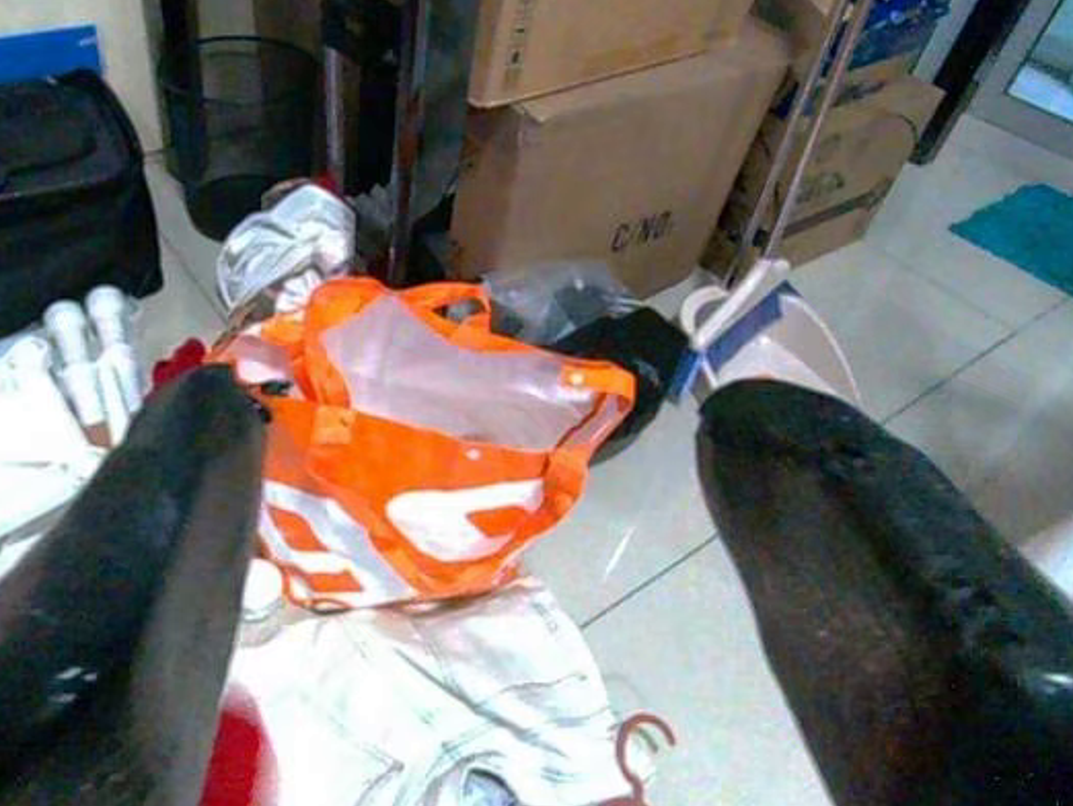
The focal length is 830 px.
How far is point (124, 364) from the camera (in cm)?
103.5
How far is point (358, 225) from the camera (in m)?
1.084
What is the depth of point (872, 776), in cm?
7.0
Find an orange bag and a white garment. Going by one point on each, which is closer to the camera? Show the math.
Orange bag: pixel (432, 438), depth ≈ 69.6 cm
White garment: pixel (410, 720), depth ≈ 78.8 cm
Depths: 69.6 < 78.8
Answer: orange bag
